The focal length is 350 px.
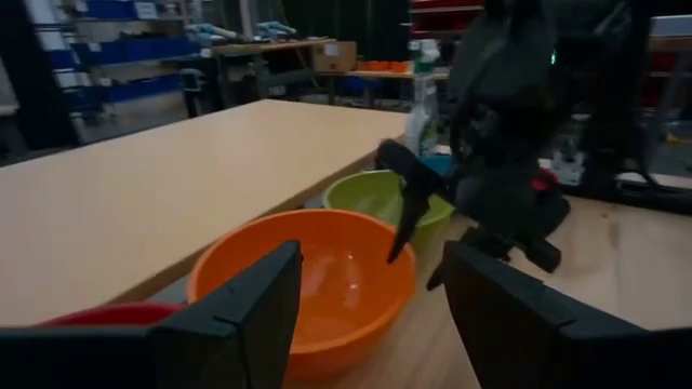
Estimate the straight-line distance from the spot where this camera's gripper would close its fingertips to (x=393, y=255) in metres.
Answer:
0.23

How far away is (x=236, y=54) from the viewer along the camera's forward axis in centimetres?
346.5

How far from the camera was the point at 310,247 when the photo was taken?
1.520 ft

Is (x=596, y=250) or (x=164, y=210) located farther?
(x=164, y=210)

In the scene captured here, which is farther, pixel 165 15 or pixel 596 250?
pixel 165 15

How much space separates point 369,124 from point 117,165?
667 mm

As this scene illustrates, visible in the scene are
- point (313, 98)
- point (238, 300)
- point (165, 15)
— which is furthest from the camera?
point (165, 15)

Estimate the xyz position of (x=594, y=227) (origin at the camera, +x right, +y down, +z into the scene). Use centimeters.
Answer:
(40.0, 4.9, 56.4)

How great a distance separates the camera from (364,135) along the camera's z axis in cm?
95.1

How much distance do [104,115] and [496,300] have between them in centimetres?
527.9

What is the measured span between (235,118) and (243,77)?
9.008 ft

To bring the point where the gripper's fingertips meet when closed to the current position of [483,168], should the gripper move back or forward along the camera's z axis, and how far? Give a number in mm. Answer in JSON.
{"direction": "forward", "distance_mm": 161}

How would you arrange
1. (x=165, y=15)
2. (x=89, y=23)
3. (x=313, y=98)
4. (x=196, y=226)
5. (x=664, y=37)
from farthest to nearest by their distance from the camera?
(x=165, y=15)
(x=89, y=23)
(x=313, y=98)
(x=664, y=37)
(x=196, y=226)

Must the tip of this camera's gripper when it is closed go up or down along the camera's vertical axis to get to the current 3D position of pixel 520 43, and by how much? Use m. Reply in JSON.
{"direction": "up", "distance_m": 0.117}

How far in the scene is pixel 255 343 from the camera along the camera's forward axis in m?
0.06

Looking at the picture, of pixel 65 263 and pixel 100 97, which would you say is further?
pixel 100 97

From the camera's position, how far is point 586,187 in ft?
2.12

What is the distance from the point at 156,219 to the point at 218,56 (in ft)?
11.20

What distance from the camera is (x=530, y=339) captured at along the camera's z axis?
6.6 cm

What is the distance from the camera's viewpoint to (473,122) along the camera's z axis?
0.24 metres

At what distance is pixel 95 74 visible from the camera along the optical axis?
164.35 inches

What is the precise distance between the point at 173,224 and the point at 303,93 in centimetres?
317.3

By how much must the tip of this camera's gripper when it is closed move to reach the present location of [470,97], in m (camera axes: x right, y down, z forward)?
(0.069, -0.084, 0.116)

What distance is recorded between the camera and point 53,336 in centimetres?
3.4

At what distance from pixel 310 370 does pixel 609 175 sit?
24.56 inches

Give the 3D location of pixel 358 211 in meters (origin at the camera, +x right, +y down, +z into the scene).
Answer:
(0.016, 0.022, 0.566)

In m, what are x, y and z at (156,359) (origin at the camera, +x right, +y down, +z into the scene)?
(-0.020, 0.017, 0.035)
